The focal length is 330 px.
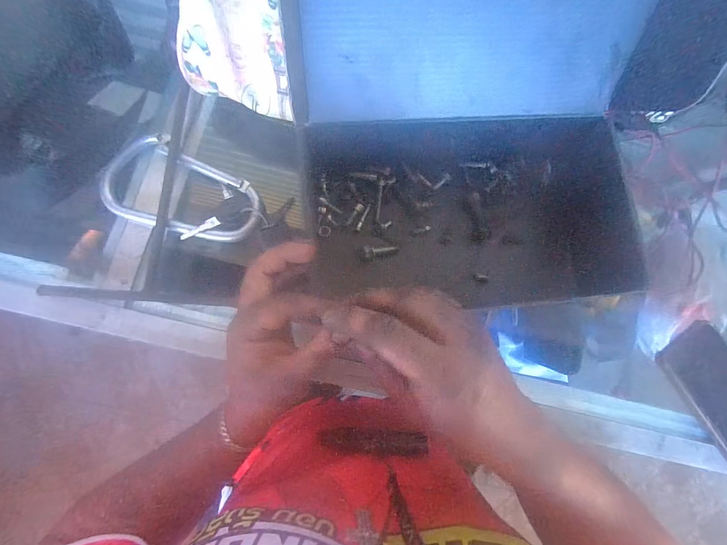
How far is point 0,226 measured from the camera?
1.035 ft

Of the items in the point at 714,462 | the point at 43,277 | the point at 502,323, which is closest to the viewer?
the point at 43,277

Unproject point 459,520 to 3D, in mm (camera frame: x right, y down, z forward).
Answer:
(77, 201, 270)

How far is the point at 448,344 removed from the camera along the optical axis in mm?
188

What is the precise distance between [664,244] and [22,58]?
0.83m

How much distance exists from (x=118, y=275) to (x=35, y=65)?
0.669 feet

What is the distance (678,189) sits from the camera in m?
0.51

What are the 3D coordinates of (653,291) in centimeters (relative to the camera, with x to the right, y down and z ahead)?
(48.4, 3.1, 55.4)

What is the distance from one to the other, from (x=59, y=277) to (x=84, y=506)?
0.674 feet

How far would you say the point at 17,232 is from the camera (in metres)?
0.32

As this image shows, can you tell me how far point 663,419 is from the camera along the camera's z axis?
0.35 m

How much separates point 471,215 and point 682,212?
39.3cm

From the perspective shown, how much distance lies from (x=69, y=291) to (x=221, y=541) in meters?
0.26

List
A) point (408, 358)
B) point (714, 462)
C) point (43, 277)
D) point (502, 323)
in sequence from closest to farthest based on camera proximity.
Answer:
point (408, 358), point (43, 277), point (714, 462), point (502, 323)

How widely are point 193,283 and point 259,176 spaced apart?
6.56 inches

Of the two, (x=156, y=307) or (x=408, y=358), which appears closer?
(x=408, y=358)

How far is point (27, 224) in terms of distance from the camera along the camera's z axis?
0.32 metres

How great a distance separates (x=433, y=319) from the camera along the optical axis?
0.19 meters

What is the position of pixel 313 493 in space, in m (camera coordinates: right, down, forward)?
(-0.043, 0.191, 0.289)

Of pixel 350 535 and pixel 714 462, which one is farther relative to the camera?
pixel 714 462

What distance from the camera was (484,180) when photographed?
1.178 ft

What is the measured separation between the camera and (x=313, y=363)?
9.17 inches

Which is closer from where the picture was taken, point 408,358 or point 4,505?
point 408,358
